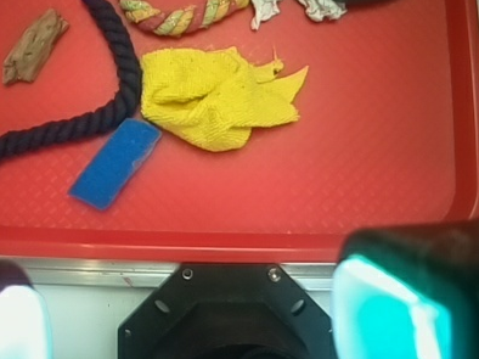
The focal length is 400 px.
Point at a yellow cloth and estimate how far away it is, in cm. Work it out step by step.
Location: (213, 97)
Edges: (143, 97), (293, 101)
Apparent span = √((293 − 143)² + (101 − 97)²) = 150 px
Actual span ≈ 11.2 cm
Distance from the camera = focal length × actual span ÷ apparent span = 400 × 11.2 ÷ 150 = 29.9 cm
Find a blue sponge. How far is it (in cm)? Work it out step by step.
Location: (117, 163)
Edges: (85, 202), (148, 122)
Apparent span = √((148 − 85)² + (202 − 122)²) = 102 px
Actual span ≈ 7.2 cm
Distance from the camera = focal length × actual span ÷ apparent span = 400 × 7.2 ÷ 102 = 28.2 cm
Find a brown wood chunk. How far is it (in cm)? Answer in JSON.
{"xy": [34, 46], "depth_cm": 29.5}
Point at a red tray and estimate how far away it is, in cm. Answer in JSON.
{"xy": [382, 166], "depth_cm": 30.2}
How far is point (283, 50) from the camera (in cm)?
30.8
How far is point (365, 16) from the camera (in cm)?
31.4
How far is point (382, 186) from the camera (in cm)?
30.0
